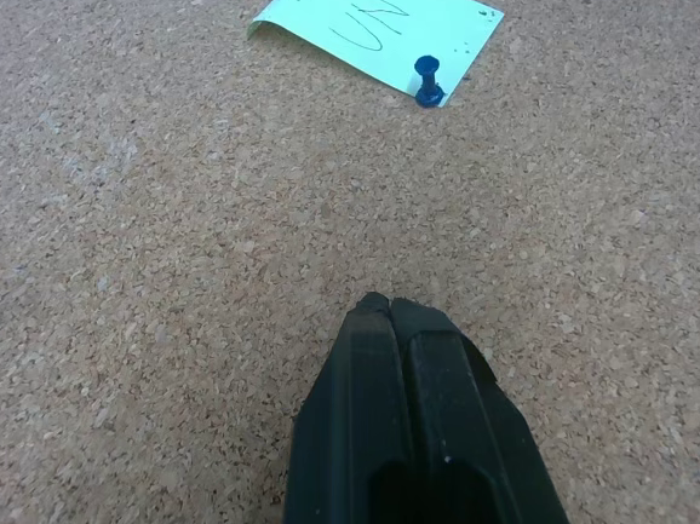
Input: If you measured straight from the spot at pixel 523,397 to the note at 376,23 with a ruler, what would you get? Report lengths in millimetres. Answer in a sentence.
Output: The 3D distance between the spot at pixel 523,397 and the note at 376,23 comes to 130 mm.
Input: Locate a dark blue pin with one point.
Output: 428,81
